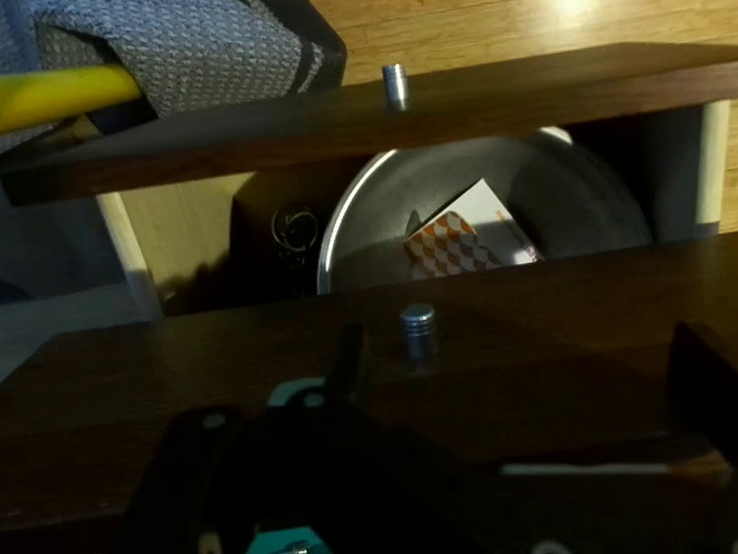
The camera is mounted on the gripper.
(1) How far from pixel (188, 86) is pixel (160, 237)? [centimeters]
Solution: 74.6cm
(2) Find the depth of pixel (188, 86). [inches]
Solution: 38.7in
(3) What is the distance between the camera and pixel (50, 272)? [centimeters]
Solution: 138.7cm
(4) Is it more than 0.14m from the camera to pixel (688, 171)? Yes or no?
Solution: yes
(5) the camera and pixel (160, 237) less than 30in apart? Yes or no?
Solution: yes
